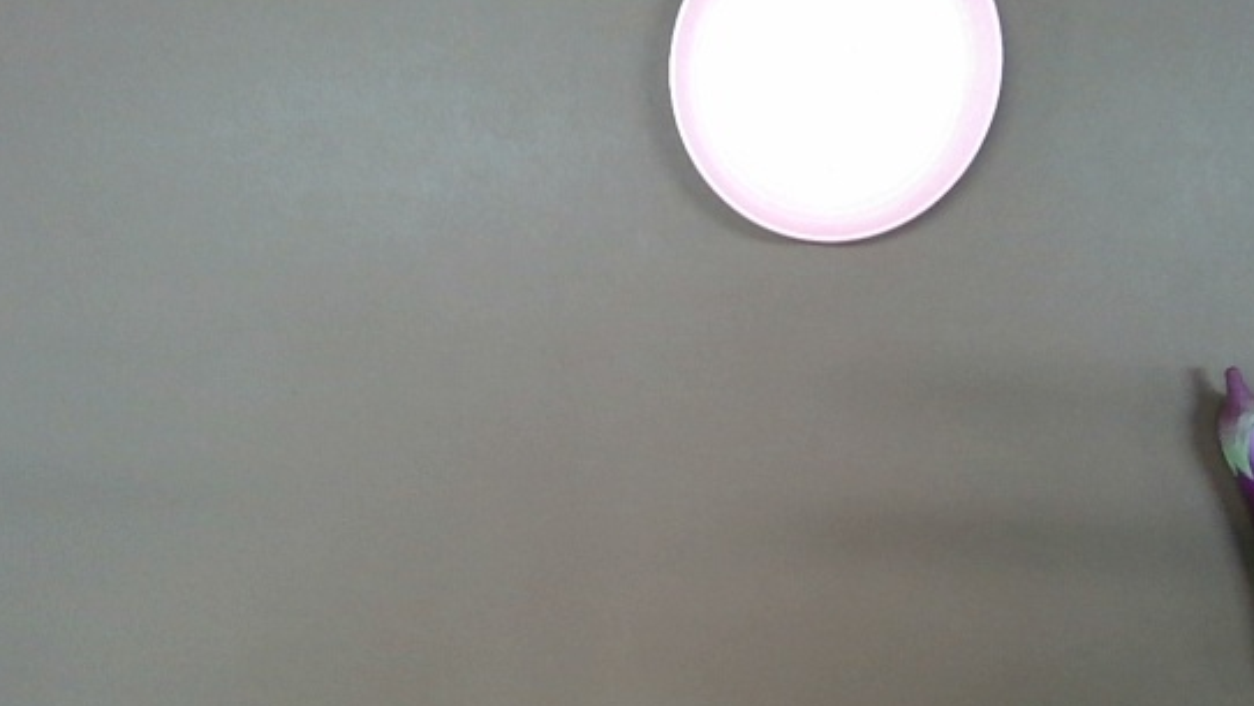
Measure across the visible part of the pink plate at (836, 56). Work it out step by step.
True size ≈ 19.9 cm
Edge pixels: (669, 74), (1000, 74)
Apparent size = 1000 − 669 = 331 px
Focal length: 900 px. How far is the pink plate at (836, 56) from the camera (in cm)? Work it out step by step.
Distance from the camera = focal length × true size ÷ apparent size = 900 × 19.9 ÷ 331 = 54.1 cm
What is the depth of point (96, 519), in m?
0.649
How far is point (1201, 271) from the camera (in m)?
0.577
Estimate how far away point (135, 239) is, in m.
0.600
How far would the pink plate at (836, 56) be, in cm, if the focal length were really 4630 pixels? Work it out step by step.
Distance from the camera = focal length × true size ÷ apparent size = 4630 × 19.9 ÷ 331 = 278.4 cm
